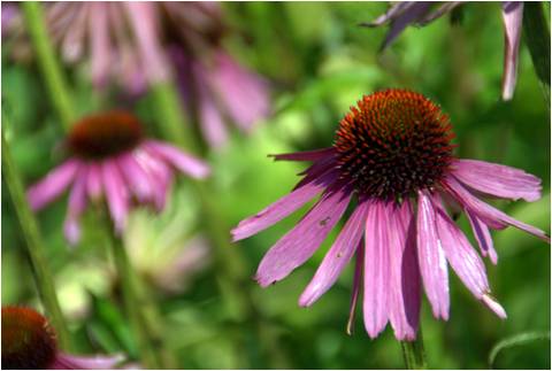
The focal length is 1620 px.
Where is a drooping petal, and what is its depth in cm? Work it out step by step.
Position in the image: (403, 272)
Endpoints: (403, 202), (405, 339)
Size in the image = sqrt((405 - 403)^2 + (339 - 202)^2) = 137 px
Physical size: about 3.6 cm
Distance = focal length * physical size / size in the image = 1620 * 3.6 / 137 = 42.6 cm
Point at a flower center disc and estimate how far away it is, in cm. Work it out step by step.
Position in the image: (393, 144)
Endpoints: (338, 159), (451, 128)
Size in the image = sqrt((451 - 338)^2 + (159 - 128)^2) = 117 px
Physical size: about 3.3 cm
Distance = focal length * physical size / size in the image = 1620 * 3.3 / 117 = 45.7 cm
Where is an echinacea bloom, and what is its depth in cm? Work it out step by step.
Position in the image: (113, 170)
Endpoints: (28, 191), (205, 163)
Size in the image = sqrt((205 - 28)^2 + (191 - 163)^2) = 179 px
Physical size: about 7.7 cm
Distance = focal length * physical size / size in the image = 1620 * 7.7 / 179 = 69.7 cm
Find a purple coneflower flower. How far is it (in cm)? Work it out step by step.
Position in the image: (393, 211)
Endpoints: (235, 239), (538, 179)
Size in the image = sqrt((538 - 235)^2 + (239 - 179)^2) = 309 px
Physical size: about 8.5 cm
Distance = focal length * physical size / size in the image = 1620 * 8.5 / 309 = 44.6 cm
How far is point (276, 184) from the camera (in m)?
0.855
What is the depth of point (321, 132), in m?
0.810
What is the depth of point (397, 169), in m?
0.457
